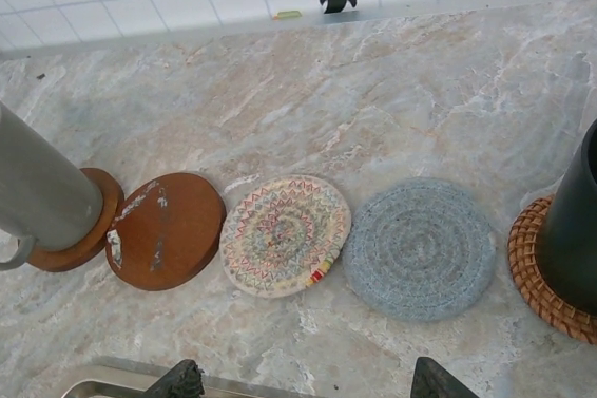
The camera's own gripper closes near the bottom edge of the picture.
**how much distance between gripper fingers and the round brown wooden coaster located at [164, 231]
a: 15.8 in
b: 11.0 in**
b

